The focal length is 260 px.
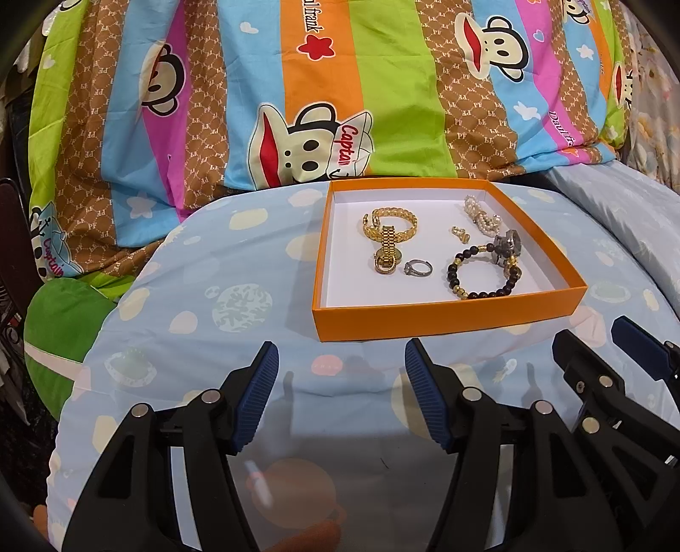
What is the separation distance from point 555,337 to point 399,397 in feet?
0.302

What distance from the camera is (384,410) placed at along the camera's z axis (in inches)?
5.05

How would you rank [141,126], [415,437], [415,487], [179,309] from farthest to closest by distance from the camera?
[141,126] > [179,309] > [415,437] > [415,487]

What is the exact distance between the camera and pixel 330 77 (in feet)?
1.168

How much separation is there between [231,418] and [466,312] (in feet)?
0.452

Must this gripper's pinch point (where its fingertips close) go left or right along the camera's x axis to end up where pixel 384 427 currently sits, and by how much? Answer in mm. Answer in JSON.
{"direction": "right", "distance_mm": 24}

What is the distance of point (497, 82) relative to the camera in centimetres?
35.9

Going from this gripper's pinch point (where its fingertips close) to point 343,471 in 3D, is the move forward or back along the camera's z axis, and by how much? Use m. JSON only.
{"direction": "back", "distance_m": 0.026}

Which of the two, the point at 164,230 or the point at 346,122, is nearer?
the point at 346,122

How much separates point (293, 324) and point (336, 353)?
0.132 ft

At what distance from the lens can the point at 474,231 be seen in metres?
0.251

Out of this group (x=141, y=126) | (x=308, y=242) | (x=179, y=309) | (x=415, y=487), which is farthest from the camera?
(x=141, y=126)

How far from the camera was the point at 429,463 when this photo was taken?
0.101 meters

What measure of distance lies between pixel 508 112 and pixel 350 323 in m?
0.521

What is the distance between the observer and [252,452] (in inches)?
4.46

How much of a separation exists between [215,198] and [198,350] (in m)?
0.340

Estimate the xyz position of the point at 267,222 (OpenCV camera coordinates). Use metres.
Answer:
(-0.086, -0.063, 0.299)

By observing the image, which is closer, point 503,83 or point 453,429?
point 453,429

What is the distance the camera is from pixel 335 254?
23.6 cm

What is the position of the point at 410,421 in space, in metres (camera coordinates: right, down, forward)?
(0.038, 0.078, 0.121)

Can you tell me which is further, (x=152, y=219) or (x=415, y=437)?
(x=152, y=219)

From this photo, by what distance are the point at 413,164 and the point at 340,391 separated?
37.2 centimetres

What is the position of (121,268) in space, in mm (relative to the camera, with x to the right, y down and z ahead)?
(-411, -13, 366)

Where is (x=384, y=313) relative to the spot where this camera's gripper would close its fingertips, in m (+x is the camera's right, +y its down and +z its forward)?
(0.026, -0.013, 0.016)

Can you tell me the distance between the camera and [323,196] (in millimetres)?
338

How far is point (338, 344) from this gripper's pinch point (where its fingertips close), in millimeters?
37

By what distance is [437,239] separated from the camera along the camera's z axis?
24.4 cm
